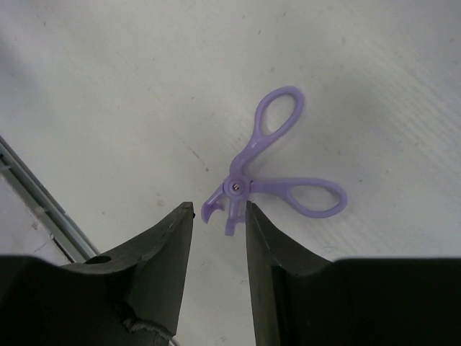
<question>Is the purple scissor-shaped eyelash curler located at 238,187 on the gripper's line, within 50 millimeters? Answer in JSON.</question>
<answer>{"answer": true}</answer>
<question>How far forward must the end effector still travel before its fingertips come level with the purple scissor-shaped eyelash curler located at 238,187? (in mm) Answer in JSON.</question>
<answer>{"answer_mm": 32}</answer>
